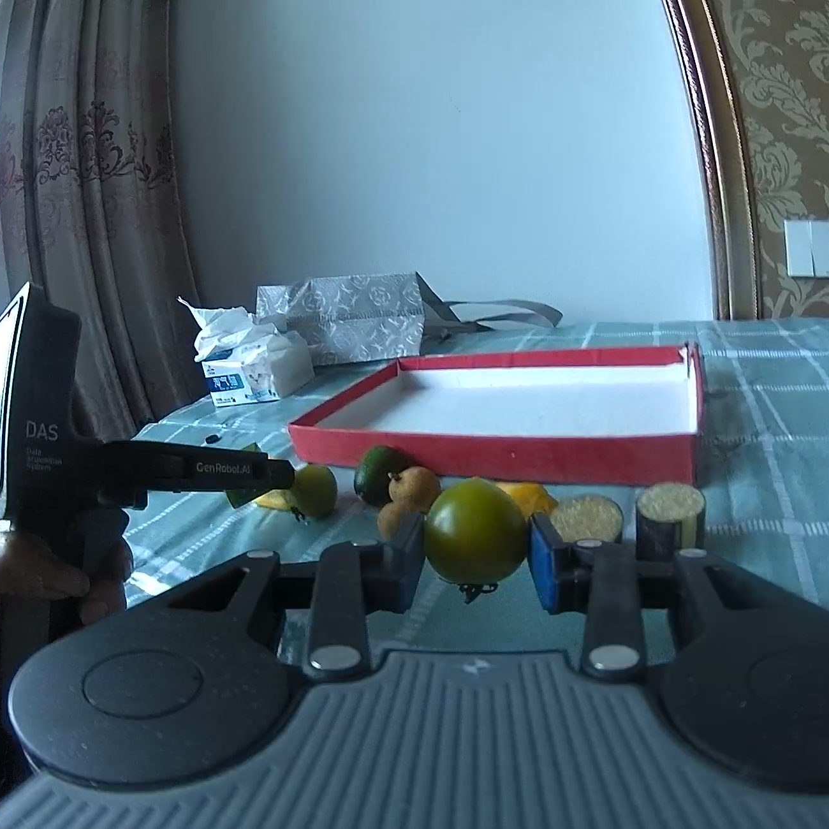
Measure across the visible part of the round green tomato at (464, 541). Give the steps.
True size ≈ 3.0 cm
Opposite edges: (432, 567), (516, 502)
Size in the image = √((516 − 432)² + (567 − 502)²) = 106 px
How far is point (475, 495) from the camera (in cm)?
13.0
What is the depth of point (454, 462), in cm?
31.8
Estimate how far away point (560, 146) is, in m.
0.750
